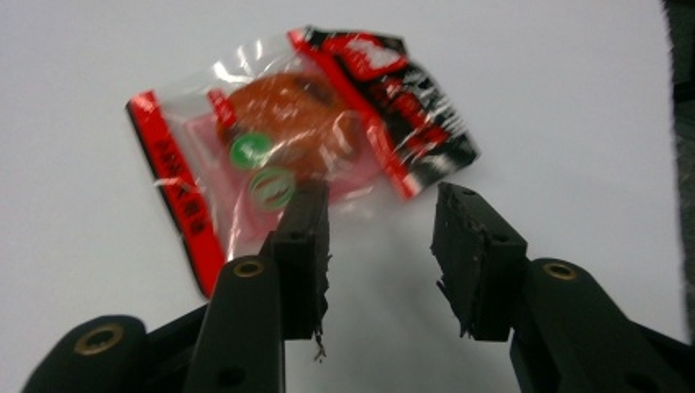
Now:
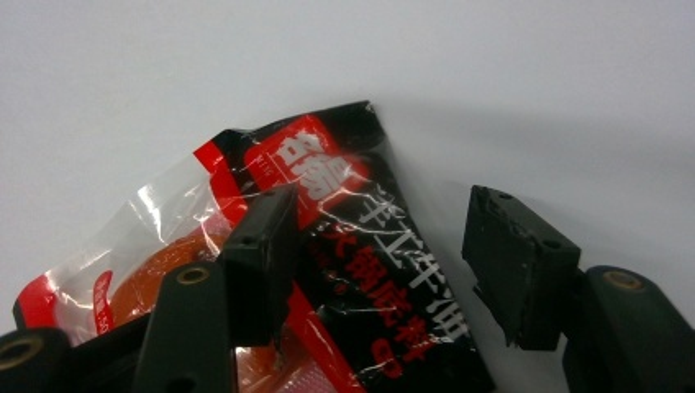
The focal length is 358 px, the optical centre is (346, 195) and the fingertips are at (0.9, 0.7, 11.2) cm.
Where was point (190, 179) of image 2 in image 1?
[280, 48]
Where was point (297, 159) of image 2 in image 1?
[359, 50]
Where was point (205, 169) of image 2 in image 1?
[291, 45]
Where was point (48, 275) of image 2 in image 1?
[155, 93]
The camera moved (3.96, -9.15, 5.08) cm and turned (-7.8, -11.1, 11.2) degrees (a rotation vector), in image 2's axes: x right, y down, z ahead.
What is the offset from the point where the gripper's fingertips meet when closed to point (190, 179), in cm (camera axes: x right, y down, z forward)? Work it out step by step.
Same point in image 1: (280, 48)
Lens distortion: small
Without the rotation = (280, 48) rotated by (7.8, 11.1, -11.2) degrees = (315, 2)
Disparity in y = 2 − 179 = -177 px
Pixels from centre = 2 − 195 = -193 px
Depth = (focal length × move down − pixels from centre × move ahead) / disparity = (358 × (-9.15) − (-193) × 5.08) / (-177) = (-3275.7 − (-980.44)) / (-177) = -2295.26 / (-177) = 13.0 cm
Right of the camera = (x − centre x) × depth / focal length = (190 − 346) × 13.0 / 358 = -5.7 cm
Down from the camera = (y − centre y) × depth / focal length = (179 − 195) × 13.0 / 358 = -0.6 cm
Offset = (right, down, depth) − fingertips = (-5.7, -0.6, 13.0) − (0.9, 0.7, 11.2) = (-6.6, -1.3, 1.8) cm
Between the fingers? no
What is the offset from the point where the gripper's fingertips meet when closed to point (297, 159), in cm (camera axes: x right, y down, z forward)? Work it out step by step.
Same point in image 1: (359, 50)
Lens distortion: small
Without the rotation = (359, 50) rotated by (7.8, 11.1, -11.2) degrees = (396, -21)
Disparity in y = -21 − 159 = -180 px
Pixels from centre = -21 − 195 = -216 px
Depth = (focal length × move down − pixels from centre × move ahead) / disparity = (358 × (-9.15) − (-216) × 5.08) / (-180) = (-3275.7 − (-1097.28)) / (-180) = -2178.42 / (-180) = 12.1 cm
Right of the camera = (x − centre x) × depth / focal length = (297 − 346) × 12.1 / 358 = -1.7 cm
Down from the camera = (y − centre y) × depth / focal length = (159 − 195) × 12.1 / 358 = -1.2 cm
Offset = (right, down, depth) − fingertips = (-1.7, -1.2, 12.1) − (0.9, 0.7, 11.2) = (-2.6, -1.9, 0.9) cm
Between the fingers? maybe
